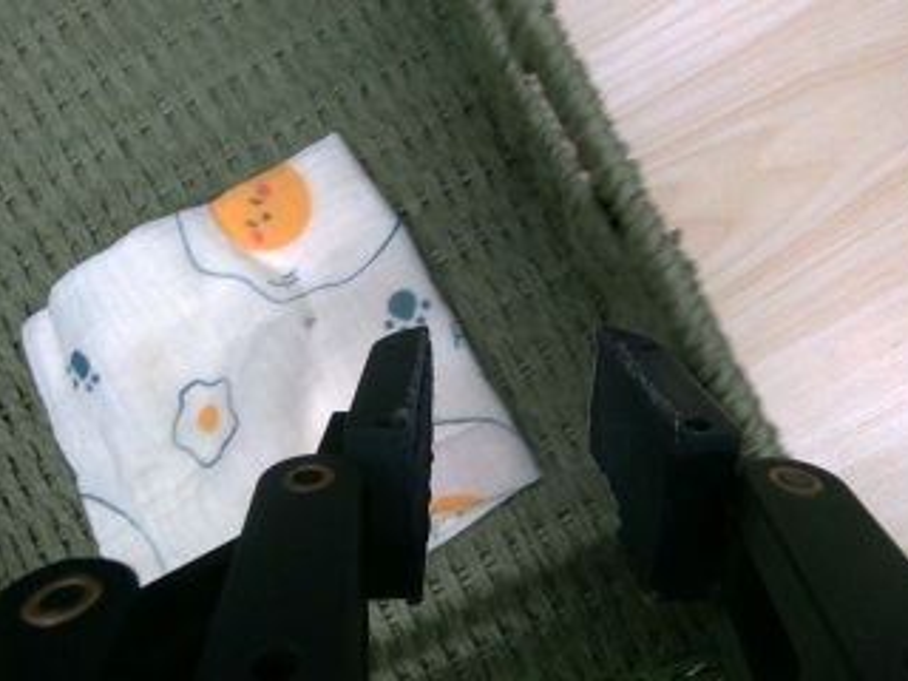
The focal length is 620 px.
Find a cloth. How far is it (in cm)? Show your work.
Location: (202, 333)
Endpoints: (79, 485), (446, 310)
Size in pixels = √((446 - 79)² + (485 - 310)²) = 407 px
Real size ≈ 14.6 cm
Distance = focal length · real size / size in pixels = 620 · 14.6 / 407 = 22.2 cm
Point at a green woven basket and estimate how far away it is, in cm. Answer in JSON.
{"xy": [63, 120], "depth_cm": 23.9}
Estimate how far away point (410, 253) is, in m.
0.215
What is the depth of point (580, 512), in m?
0.222
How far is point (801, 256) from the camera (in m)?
0.219
